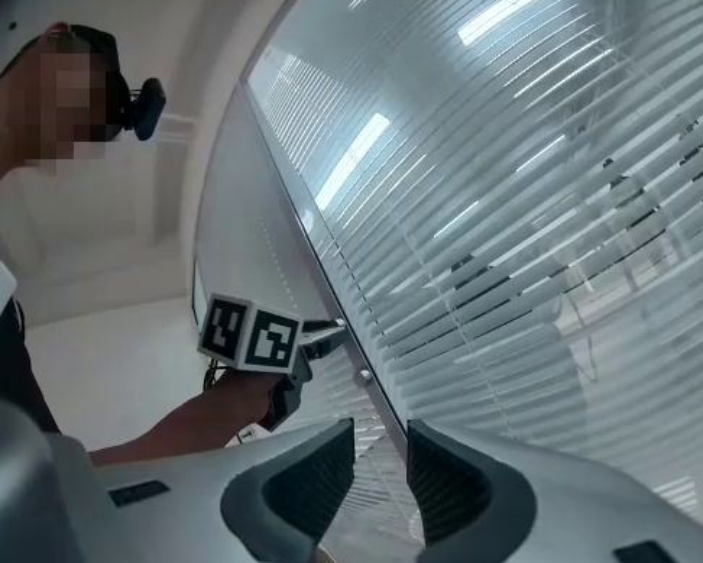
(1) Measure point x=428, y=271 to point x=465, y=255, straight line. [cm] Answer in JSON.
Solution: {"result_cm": 5}
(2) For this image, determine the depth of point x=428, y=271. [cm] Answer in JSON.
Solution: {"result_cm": 26}
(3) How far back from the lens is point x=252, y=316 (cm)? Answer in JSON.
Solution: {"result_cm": 19}
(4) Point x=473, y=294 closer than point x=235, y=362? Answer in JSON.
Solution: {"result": false}
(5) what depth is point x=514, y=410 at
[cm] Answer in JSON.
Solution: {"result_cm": 18}
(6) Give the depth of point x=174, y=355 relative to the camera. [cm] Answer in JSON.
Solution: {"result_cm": 148}
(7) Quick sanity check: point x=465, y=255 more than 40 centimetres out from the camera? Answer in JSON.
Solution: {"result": false}
